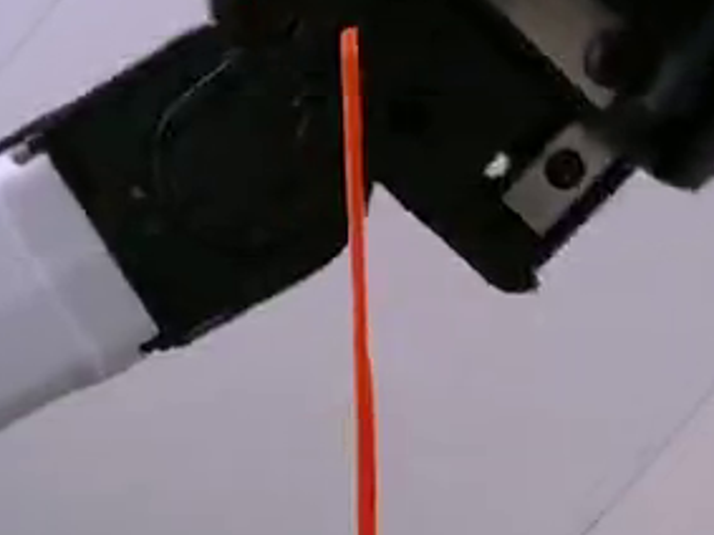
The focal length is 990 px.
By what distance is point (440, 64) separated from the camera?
0.144m

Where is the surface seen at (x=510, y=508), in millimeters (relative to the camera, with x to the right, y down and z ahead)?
(132, 206, 833)

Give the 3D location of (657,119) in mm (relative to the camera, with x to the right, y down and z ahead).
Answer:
(36, -17, 119)

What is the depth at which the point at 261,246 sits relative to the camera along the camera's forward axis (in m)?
0.216

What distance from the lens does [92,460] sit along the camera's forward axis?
811 millimetres

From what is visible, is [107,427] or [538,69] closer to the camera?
[538,69]

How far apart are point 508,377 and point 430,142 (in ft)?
2.285

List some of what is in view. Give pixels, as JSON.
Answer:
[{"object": "strap", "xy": [362, 364]}]

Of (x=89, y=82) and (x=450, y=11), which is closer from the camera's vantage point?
(x=450, y=11)

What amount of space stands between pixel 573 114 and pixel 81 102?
0.118 meters

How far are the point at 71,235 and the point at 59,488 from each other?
2.106 ft

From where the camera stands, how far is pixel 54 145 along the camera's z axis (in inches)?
8.73

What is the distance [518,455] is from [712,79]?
0.753 m

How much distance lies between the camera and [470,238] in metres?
0.152

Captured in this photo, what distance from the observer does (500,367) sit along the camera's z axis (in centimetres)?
82.6

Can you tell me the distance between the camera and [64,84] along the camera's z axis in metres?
0.787

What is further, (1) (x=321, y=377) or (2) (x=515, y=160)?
(1) (x=321, y=377)

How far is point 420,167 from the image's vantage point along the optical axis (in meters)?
0.150
